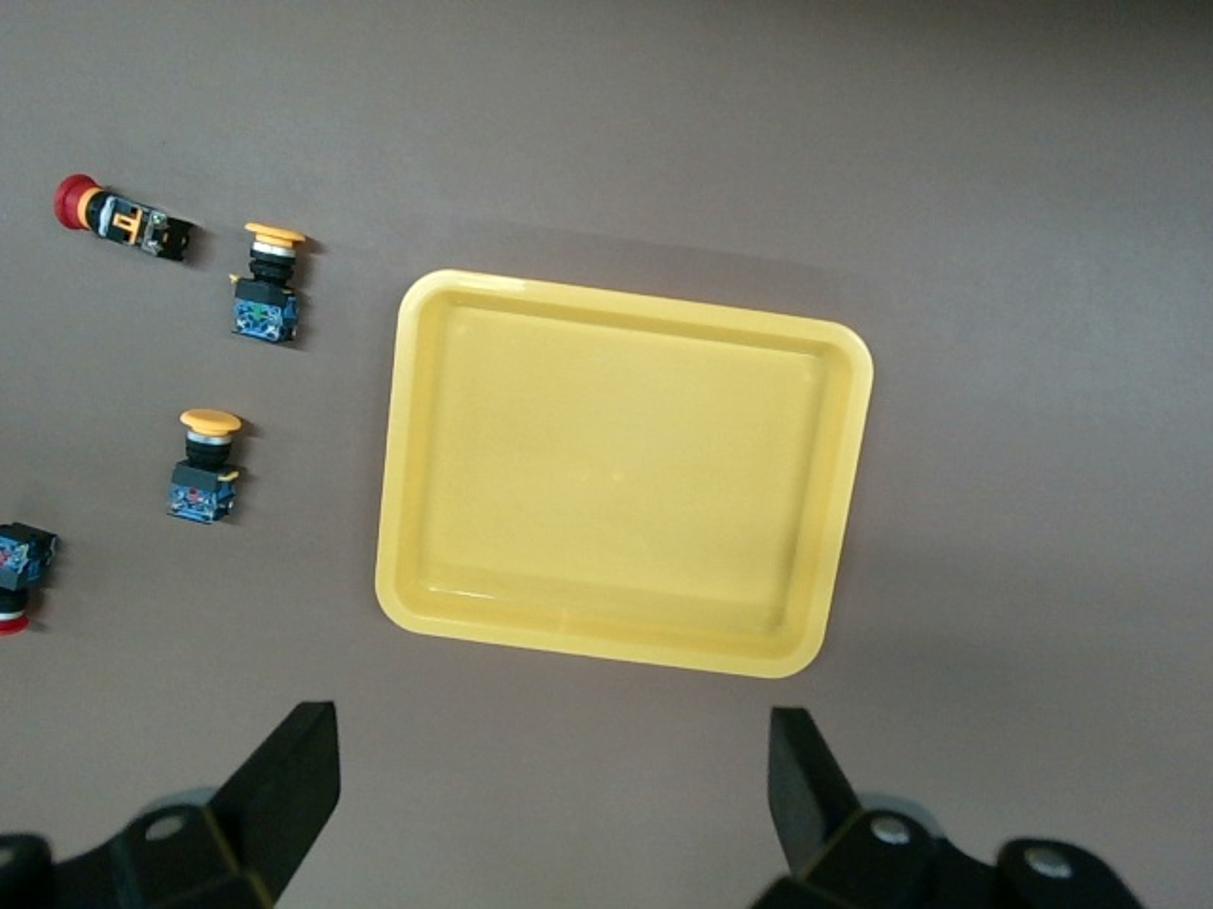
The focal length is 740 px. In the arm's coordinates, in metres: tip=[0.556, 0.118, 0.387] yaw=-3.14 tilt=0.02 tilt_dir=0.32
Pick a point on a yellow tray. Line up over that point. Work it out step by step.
Yellow tray: at (620, 468)
Spot straight below the gripper: (601, 473)
Offset right in the image ~ 0.015 m
Offset up in the image ~ 0.004 m
Image right, in the arm's axes = (cos(yaw), sin(yaw)) = (cos(-3.14), sin(-3.14)) = (-1.000, -0.002)
Image up, in the arm's axes = (-sin(yaw), cos(yaw)) = (0.002, -1.000)
Move = offset right * image right + offset up * image up = 0.015 * (-1.000, -0.002) + 0.004 * (0.002, -1.000) = (-0.015, -0.004) m
Target = tip + move = (0.556, 0.118) + (-0.015, -0.004) = (0.541, 0.114) m
Length of the move = sqrt((-0.015)**2 + (-0.004)**2) = 0.016 m
Lined up before moving (within 0.02 m)? 0.016 < 0.02, so yes
